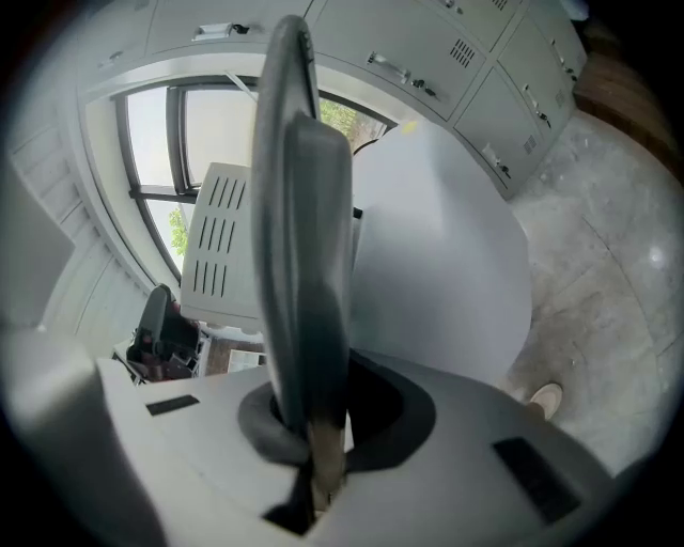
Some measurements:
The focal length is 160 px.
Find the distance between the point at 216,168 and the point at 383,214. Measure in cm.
~26.6 cm
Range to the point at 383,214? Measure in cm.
~20.8 cm
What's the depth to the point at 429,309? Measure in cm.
~11.9 cm
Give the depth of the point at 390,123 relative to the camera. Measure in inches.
~31.5 in
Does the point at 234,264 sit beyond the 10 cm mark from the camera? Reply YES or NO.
YES
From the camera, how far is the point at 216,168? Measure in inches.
~7.5 in
